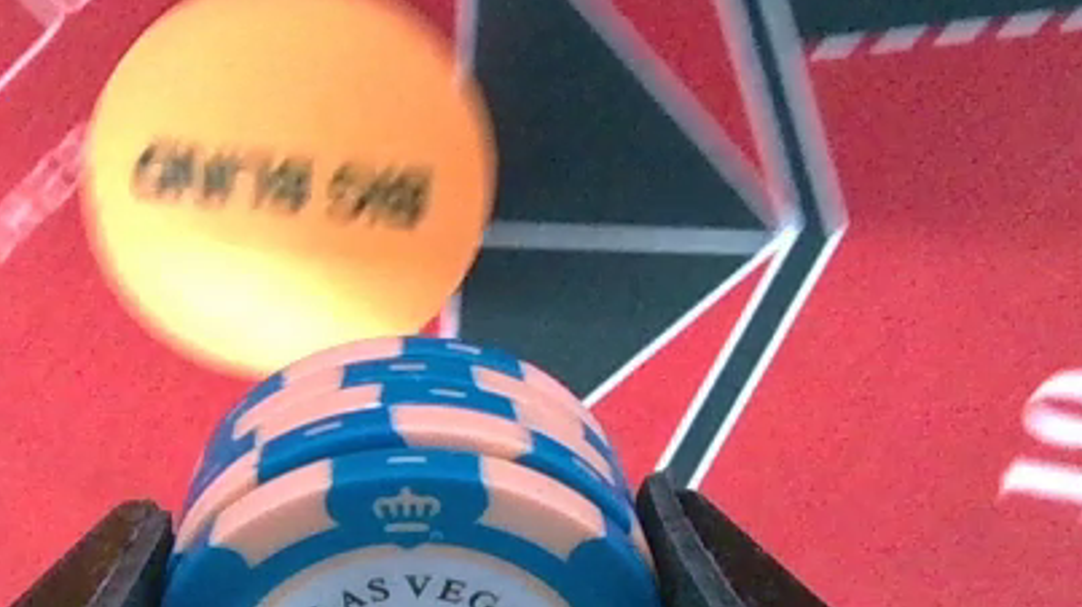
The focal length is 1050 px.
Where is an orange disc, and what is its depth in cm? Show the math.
Pixel: (285, 186)
Opposite edges: (87, 222), (484, 109)
Apparent span = √((484 - 87)² + (222 - 109)²) = 413 px
Real span ≈ 5.0 cm
Depth = focal length × real span / apparent span = 1050 × 5.0 / 413 = 12.7 cm
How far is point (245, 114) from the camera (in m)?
0.124
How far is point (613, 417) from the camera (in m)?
0.136
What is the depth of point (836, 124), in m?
0.128
